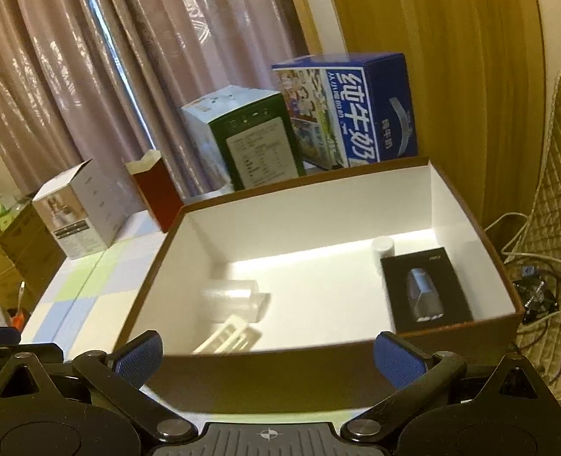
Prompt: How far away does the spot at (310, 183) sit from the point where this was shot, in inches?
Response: 16.0

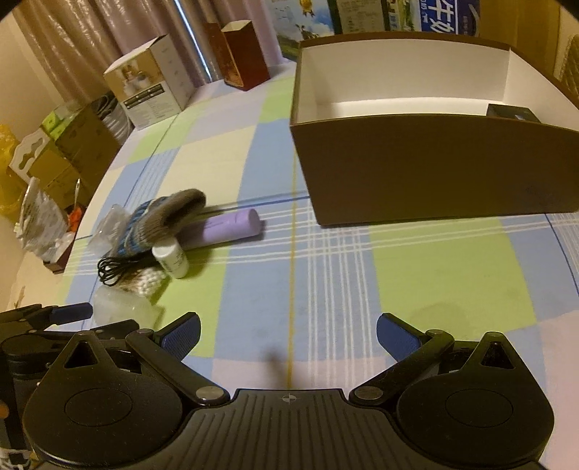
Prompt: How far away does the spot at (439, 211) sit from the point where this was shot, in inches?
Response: 9.0

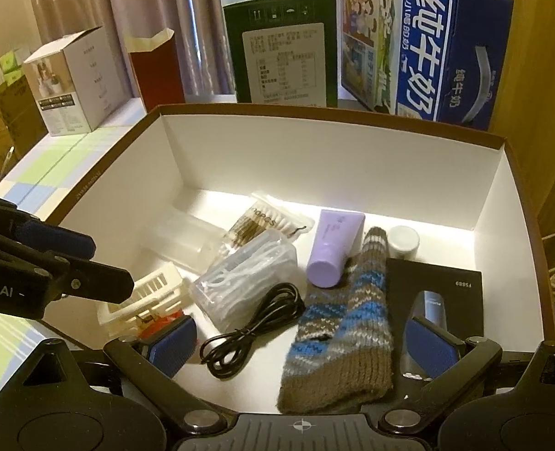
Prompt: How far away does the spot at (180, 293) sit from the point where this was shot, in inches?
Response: 11.2

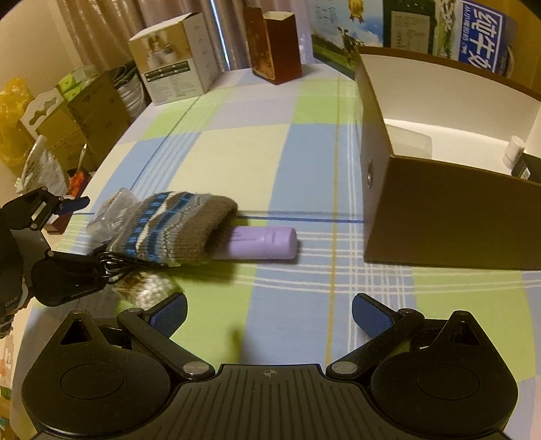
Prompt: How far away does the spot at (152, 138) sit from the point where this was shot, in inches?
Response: 16.1

